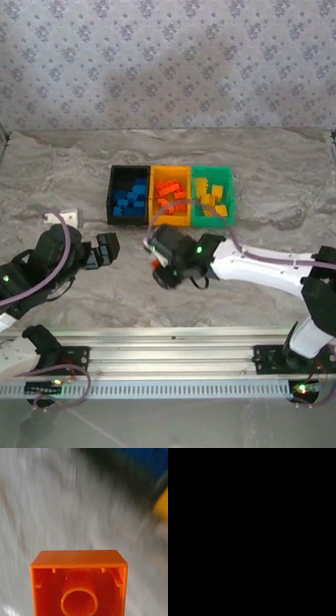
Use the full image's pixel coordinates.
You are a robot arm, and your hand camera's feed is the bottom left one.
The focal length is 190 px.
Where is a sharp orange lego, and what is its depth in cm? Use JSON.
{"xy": [79, 607], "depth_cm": 6.9}
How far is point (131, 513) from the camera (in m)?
0.221
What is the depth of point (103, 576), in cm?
7.5
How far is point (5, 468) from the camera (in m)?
0.256
